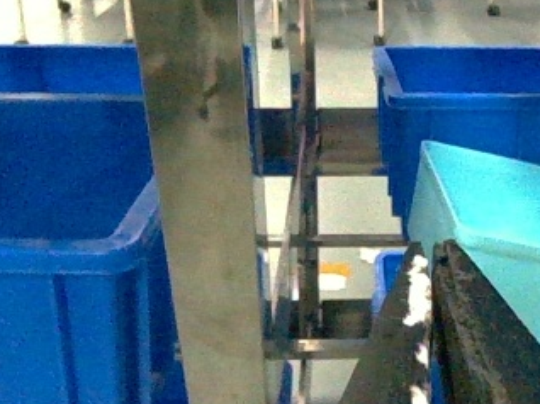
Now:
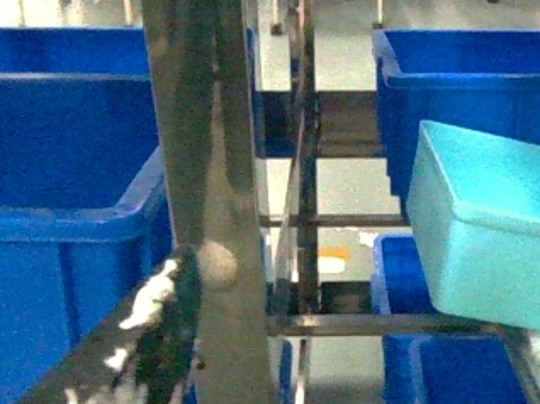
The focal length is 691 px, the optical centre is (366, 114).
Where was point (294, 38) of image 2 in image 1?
[294, 54]
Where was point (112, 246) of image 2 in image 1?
[110, 279]
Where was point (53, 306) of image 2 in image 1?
[48, 340]
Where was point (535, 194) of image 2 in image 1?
[537, 217]
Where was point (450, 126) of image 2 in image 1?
[452, 147]
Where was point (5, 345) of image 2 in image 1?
out of view
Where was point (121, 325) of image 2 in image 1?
on the gripper
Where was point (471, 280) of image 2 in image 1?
hidden
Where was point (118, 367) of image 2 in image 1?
on the gripper
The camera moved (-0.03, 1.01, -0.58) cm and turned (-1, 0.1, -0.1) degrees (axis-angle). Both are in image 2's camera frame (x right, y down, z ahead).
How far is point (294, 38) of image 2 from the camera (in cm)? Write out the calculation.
Match in image 1: (294, 54)
Lens distortion: small
Without the rotation = (294, 54) rotated by (1, -0.1, 0.1) degrees = (293, 42)
Disparity in y = 42 - 38 = 4 px, too small to triangulate
Depth ≈ 98.5 cm
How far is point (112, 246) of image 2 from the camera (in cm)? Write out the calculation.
Match in image 1: (110, 279)
Lens distortion: small
Without the rotation = (110, 279) rotated by (1, -0.1, 0.1) degrees = (109, 266)
Disparity in y = 266 - 246 = 20 px
Pixels from centre = 266 - 114 = 152 px
Depth = (focal length * move down - pixels from centre * move ahead) / disparity = (691 * 1.01 - 152 * (-0.58)) / 20 = (697.91 - (-88.16)) / 20 = 786.07 / 20 = 39.3 cm
